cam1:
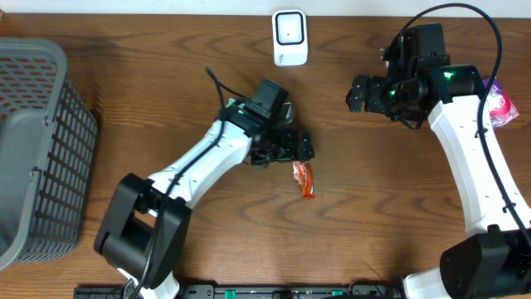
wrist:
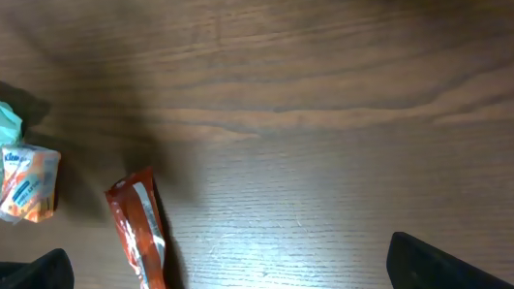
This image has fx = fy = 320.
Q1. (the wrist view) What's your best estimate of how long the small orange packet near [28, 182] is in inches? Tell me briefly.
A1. Probably 3.0 inches.

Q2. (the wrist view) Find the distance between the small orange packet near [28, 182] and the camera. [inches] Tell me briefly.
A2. The camera is 12.3 inches from the small orange packet near [28, 182].

